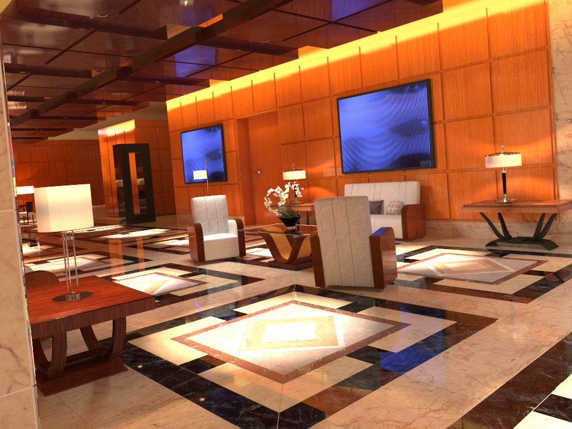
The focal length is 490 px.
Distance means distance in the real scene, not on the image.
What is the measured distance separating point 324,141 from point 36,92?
6027mm

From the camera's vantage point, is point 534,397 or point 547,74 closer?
point 534,397

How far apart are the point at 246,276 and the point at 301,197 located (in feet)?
15.0

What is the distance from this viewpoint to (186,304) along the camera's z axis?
4.97m

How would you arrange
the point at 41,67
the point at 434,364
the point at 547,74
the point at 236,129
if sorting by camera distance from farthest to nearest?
the point at 236,129
the point at 41,67
the point at 547,74
the point at 434,364

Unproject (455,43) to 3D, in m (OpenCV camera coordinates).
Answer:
(2.63, -2.34, 7.69)

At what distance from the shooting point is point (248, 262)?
23.2 ft

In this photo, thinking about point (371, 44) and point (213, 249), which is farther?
point (371, 44)

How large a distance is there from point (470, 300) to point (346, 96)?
5786 millimetres

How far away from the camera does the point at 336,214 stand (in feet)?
16.0

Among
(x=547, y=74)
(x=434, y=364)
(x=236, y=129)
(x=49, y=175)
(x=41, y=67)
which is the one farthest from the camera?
(x=49, y=175)

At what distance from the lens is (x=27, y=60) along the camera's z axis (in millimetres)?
7687

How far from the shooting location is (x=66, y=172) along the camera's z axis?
2517cm

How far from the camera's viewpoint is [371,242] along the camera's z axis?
479 cm

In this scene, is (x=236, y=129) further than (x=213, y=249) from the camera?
Yes

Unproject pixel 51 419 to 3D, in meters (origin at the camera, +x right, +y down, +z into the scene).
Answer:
(-1.29, 1.23, 2.71)

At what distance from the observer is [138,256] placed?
8.54 metres

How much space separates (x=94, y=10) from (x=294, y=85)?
17.2ft

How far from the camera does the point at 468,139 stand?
7.66 m

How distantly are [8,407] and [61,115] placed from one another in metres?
13.6

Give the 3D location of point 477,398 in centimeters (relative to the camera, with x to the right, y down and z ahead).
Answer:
(100, 106, 257)

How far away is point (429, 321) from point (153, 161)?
50.5 feet

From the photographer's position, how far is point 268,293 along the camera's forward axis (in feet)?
17.0
